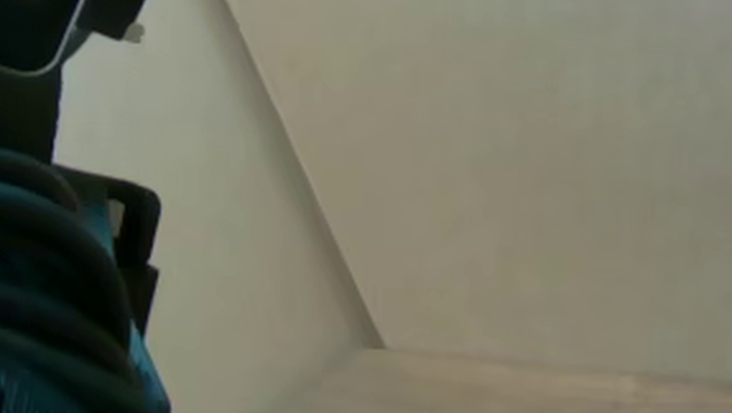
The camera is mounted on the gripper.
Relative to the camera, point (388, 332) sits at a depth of 44.9 in.
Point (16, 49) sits 7.0 in from the camera.
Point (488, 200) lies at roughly 33.9 in from the camera.
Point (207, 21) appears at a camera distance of 44.1 in.
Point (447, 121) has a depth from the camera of 33.6 in.
